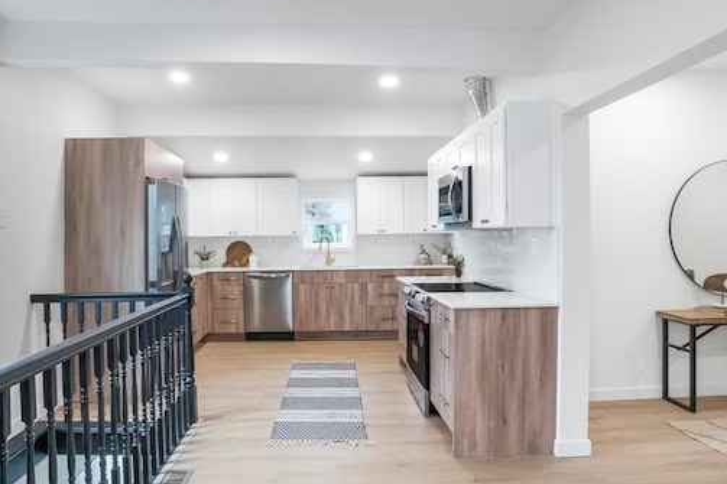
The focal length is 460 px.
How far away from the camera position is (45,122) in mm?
3354

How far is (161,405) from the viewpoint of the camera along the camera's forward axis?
258 cm

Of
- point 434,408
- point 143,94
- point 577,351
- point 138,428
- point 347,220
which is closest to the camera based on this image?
point 138,428

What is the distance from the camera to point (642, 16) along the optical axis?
87.2 inches

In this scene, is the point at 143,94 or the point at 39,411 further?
the point at 143,94

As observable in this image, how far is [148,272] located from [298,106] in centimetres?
223

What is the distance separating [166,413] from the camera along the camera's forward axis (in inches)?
107

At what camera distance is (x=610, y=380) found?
12.6 ft

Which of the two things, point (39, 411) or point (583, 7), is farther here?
point (39, 411)

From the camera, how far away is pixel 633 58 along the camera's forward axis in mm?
2272

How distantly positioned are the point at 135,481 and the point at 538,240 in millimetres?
2744

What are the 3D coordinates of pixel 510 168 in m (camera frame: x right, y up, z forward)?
(0.91, 0.46, 2.94)

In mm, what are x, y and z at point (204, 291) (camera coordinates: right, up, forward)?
(-1959, -605, 5604)

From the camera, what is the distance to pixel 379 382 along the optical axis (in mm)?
4220

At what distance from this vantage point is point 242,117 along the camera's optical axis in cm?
470

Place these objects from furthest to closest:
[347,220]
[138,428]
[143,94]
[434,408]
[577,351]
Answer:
[347,220] > [143,94] > [434,408] > [577,351] > [138,428]

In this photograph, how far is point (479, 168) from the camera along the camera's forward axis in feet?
11.1

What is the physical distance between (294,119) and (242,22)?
6.15 feet

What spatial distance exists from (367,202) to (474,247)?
2.11m

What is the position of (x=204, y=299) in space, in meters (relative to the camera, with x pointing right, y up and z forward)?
(-1.95, -0.71, 5.59)

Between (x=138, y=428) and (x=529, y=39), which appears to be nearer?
(x=138, y=428)

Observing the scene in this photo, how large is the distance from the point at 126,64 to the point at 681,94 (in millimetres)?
4169

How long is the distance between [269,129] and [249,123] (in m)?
0.22
